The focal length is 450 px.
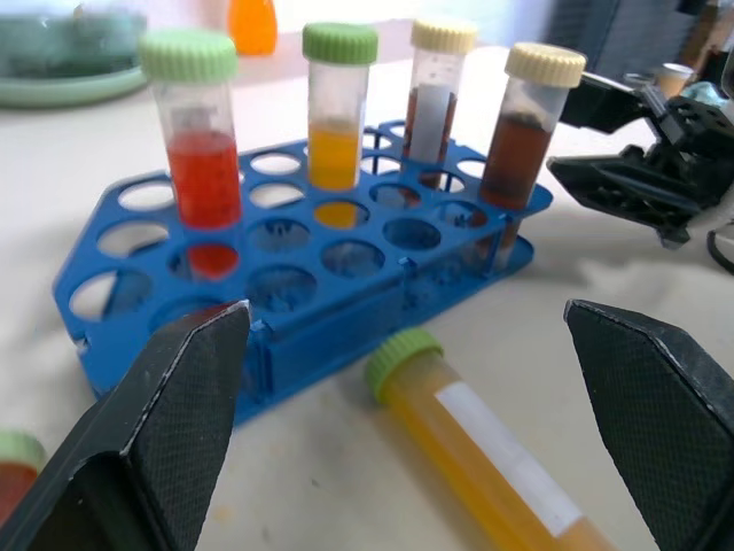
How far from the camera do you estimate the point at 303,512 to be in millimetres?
151

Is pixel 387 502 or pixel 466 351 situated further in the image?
pixel 466 351

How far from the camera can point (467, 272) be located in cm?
25.6

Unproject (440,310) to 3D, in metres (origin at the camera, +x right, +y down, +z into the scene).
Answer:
(0.037, 0.016, 0.234)

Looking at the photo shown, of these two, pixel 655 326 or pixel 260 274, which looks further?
pixel 260 274

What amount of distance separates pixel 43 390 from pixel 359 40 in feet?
0.629

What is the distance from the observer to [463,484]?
0.491 feet

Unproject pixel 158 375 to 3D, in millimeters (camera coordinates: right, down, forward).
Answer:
(-30, 14, 65)

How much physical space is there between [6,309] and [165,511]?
0.665ft

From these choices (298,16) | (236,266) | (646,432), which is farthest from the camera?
(298,16)

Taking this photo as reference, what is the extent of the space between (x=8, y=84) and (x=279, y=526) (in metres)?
0.438

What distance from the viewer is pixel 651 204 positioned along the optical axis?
0.224 m

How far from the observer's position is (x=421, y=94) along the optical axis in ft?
0.827

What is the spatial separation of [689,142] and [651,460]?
0.712ft

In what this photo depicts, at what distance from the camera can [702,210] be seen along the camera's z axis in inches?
8.89

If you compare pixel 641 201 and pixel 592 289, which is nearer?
pixel 641 201

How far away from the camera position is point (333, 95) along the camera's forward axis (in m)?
0.207

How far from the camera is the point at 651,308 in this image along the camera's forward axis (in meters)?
0.253

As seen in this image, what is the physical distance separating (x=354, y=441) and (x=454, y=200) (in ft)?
0.441

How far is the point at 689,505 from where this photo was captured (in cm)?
6.4

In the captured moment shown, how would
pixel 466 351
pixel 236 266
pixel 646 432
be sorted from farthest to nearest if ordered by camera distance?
pixel 466 351 → pixel 236 266 → pixel 646 432

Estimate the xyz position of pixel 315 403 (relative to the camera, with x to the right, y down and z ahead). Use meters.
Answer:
(-0.022, 0.051, 0.186)

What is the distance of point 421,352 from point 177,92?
0.132 metres
